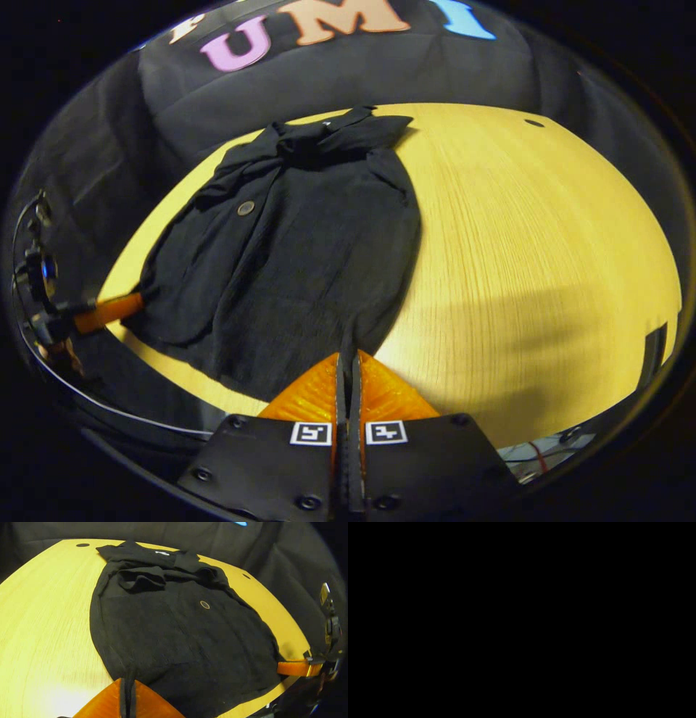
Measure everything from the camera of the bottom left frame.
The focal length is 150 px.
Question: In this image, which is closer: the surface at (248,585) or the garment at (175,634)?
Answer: the garment at (175,634)

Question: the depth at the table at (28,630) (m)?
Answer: 0.118 m

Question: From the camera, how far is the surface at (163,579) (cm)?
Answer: 27.7 cm

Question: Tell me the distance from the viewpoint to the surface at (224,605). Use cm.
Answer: 32.0 cm

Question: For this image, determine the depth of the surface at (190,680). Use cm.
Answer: 15.7 cm

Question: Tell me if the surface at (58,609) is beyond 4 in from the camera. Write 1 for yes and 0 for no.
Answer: 1

